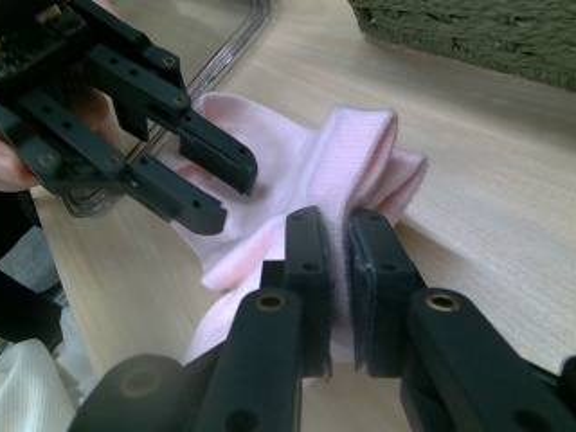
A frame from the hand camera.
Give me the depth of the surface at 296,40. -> 9.5 inches
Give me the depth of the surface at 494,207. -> 5.4 inches
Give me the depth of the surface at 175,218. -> 6.3 inches
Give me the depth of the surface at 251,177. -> 6.7 inches
